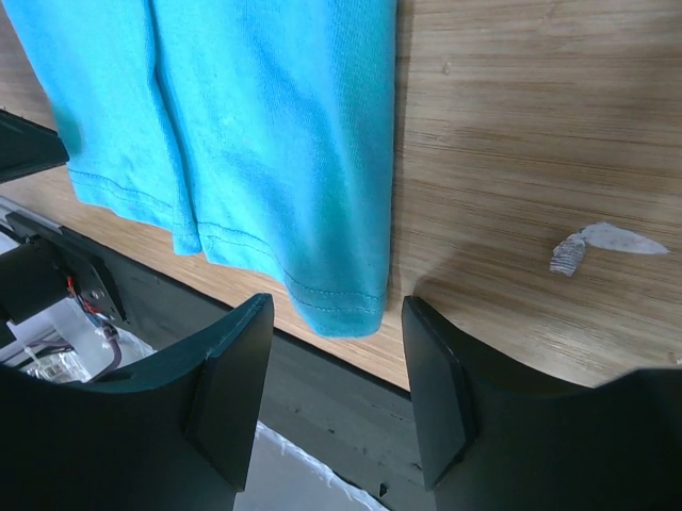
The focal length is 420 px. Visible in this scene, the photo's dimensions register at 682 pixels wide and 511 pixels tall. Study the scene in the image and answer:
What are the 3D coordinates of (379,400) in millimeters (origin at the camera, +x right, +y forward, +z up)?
(18, 196, -69)

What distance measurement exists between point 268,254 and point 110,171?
0.364ft

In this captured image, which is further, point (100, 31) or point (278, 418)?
point (278, 418)

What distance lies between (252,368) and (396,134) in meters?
0.08

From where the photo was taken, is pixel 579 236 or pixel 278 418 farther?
pixel 278 418

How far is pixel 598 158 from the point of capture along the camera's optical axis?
0.299ft

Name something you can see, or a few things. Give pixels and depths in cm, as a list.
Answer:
- shirt (245, 128): 14.3 cm
- small white scrap (610, 236): 9.8 cm

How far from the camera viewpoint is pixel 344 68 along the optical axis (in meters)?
0.10

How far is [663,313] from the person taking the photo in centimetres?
10.0

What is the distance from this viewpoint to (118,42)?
0.16 meters

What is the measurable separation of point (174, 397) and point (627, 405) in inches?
2.37

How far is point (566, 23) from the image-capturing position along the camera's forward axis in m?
0.08

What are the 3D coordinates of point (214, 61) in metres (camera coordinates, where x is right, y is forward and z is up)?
(-0.042, 0.135, 0.063)

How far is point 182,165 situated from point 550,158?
145 mm

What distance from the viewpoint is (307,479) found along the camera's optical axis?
31.2 centimetres

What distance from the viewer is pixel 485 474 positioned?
68 millimetres

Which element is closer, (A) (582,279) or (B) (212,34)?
(A) (582,279)

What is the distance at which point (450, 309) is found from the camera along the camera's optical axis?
141 millimetres
